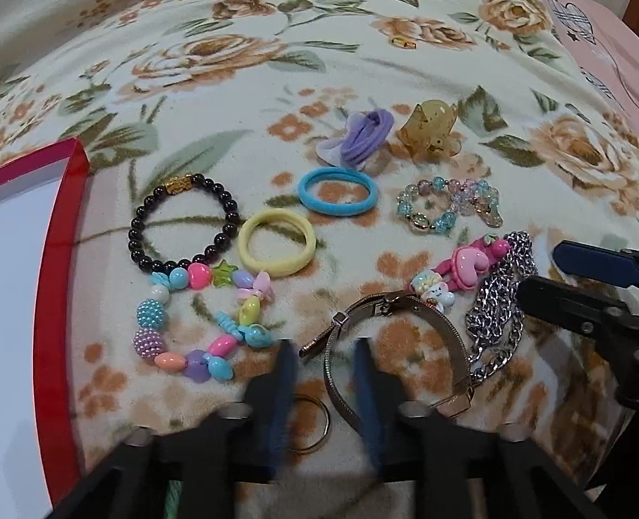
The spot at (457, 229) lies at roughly 6 inches from the camera.
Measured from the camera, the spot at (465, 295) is 5 inches away.
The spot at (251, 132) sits 8 inches from the camera.
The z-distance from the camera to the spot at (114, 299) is 5 inches.
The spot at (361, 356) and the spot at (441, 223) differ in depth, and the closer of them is the spot at (361, 356).
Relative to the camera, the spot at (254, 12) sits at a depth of 13 inches.
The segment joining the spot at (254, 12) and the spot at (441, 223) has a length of 14 inches.
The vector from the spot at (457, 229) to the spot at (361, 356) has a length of 4 inches.
